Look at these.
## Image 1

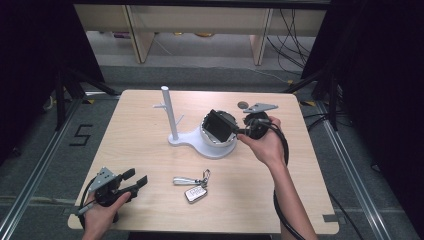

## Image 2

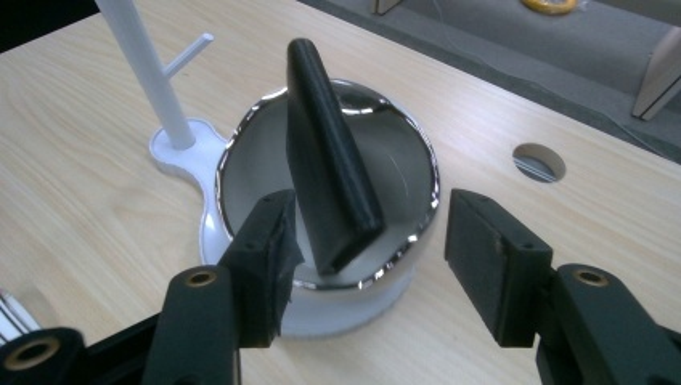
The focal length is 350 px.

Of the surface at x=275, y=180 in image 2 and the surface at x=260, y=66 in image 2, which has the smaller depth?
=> The surface at x=275, y=180 in image 2
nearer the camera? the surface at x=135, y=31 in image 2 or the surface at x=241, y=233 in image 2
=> The surface at x=241, y=233 in image 2
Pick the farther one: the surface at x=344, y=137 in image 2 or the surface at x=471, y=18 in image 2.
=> The surface at x=471, y=18 in image 2
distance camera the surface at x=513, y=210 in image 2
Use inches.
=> 12 inches
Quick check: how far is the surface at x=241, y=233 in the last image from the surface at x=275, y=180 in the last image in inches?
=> 6 inches
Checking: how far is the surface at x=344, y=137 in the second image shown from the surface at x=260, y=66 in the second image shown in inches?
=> 13 inches
